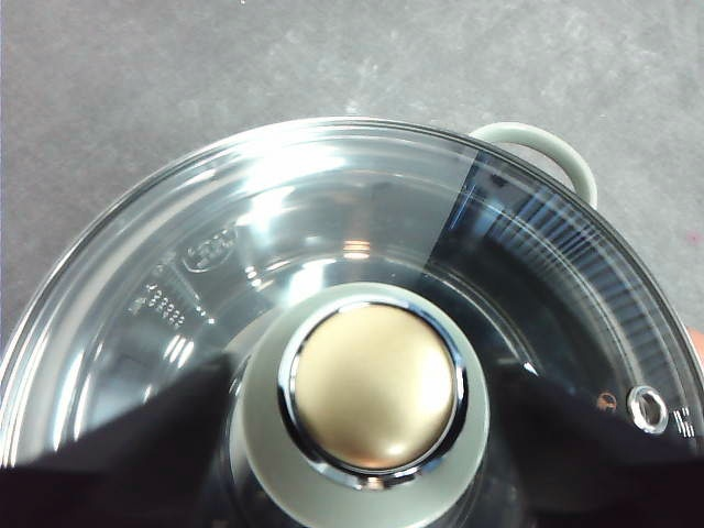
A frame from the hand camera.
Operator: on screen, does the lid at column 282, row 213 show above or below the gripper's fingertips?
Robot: above
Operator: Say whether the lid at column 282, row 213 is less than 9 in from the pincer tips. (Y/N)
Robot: Y
